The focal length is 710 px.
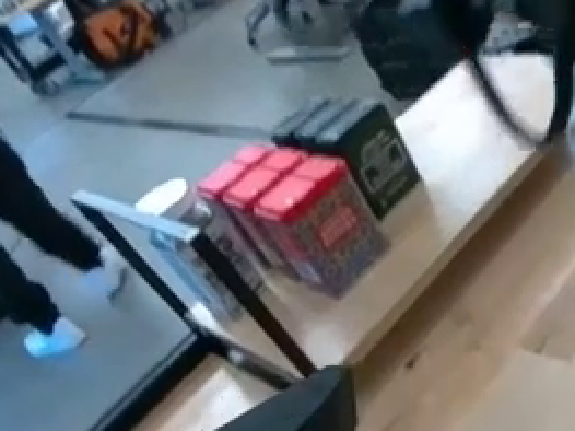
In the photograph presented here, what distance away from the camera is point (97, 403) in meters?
2.339

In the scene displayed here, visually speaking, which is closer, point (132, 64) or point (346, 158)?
point (346, 158)

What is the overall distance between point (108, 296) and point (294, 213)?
2.514m

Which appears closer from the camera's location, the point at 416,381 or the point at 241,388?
the point at 416,381

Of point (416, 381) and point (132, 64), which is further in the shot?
point (132, 64)

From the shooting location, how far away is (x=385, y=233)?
0.565m

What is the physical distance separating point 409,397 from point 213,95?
142.89 inches

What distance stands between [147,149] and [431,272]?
3.353 metres

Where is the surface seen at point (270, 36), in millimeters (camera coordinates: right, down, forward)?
(-76, -1050, 4392)

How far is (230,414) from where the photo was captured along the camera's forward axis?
0.564m

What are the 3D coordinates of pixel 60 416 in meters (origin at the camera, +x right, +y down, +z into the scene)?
(-0.697, 0.640, 2.400)

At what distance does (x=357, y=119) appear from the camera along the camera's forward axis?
55.4 centimetres

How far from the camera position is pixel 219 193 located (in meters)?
0.579

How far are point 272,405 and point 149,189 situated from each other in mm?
3304

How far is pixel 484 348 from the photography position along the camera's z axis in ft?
1.545

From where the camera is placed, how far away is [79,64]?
5565 mm

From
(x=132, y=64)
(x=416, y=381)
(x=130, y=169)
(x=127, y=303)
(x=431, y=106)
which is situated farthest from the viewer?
(x=132, y=64)

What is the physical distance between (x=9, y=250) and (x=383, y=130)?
337.8cm

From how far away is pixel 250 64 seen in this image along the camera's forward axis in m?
4.142

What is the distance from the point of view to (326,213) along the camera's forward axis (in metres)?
0.510

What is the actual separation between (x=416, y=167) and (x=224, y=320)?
0.656ft

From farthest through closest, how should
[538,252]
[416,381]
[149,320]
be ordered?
[149,320] > [538,252] > [416,381]

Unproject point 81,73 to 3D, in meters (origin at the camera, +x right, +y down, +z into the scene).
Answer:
(-1.440, -1.021, 5.723)
